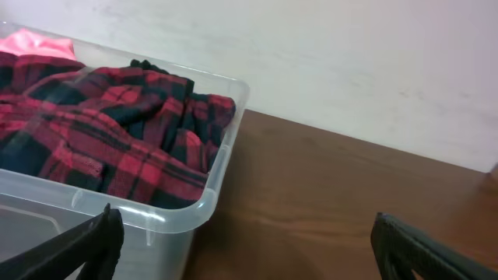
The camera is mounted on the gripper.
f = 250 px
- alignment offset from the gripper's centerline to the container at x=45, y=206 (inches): left by 4.7 and down by 1.1
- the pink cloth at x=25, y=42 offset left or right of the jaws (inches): left by 11.3
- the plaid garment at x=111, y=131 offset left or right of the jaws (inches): left by 3.9
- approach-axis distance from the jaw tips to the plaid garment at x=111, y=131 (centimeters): 9.7
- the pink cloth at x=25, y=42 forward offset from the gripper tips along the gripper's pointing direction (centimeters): 26.9
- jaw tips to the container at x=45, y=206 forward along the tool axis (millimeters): 46
